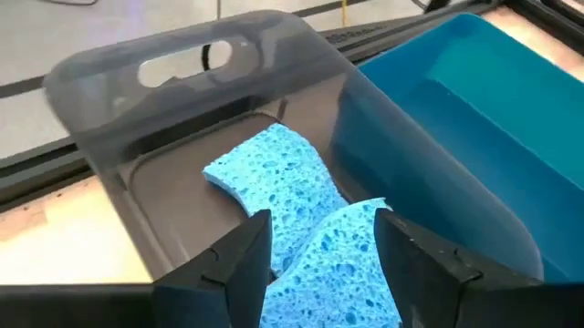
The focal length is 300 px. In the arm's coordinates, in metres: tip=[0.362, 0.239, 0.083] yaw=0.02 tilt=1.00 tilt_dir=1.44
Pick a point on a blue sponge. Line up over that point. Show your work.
Blue sponge: pixel (342, 273)
Going straight down, the gripper lands at: (297, 255)
Offset right in the picture ≈ 0.023 m
Offset up in the picture ≈ -0.006 m
Picture right, in the arm's axes = (cos(yaw), sin(yaw)) = (cos(0.02), sin(0.02)) = (1.000, 0.020)
Picture up, in the arm's axes = (-sin(yaw), cos(yaw)) = (-0.020, 1.000)
Move = offset right × picture right + offset up × picture up = 0.023 × (1.000, 0.020) + (-0.006) × (-0.020, 1.000) = (0.023, -0.006) m
Target = tip + move = (0.362, 0.239) + (0.023, -0.006) = (0.385, 0.233) m
Distance to move = √(0.023² + (-0.006)²) = 0.024 m
Lined up to begin with (within 0.02 m)? 0.024 ≥ 0.02, so no
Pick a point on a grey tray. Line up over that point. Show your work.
Grey tray: pixel (173, 55)
Going straight down, the gripper lands at: (297, 255)
Offset right in the picture ≈ -0.076 m
Offset up in the picture ≈ 0.098 m
Picture right, in the arm's axes = (cos(yaw), sin(yaw)) = (cos(0.02), sin(0.02)) = (1.000, 0.020)
Picture up, in the arm's axes = (-sin(yaw), cos(yaw)) = (-0.020, 1.000)
Move = offset right × picture right + offset up × picture up = -0.076 × (1.000, 0.020) + 0.098 × (-0.020, 1.000) = (-0.078, 0.096) m
Target = tip + move = (0.362, 0.239) + (-0.078, 0.096) = (0.284, 0.335) m
Distance to move = √((-0.078)² + 0.096²) = 0.124 m
Lined up to begin with (within 0.02 m)? 0.124 ≥ 0.02, so no
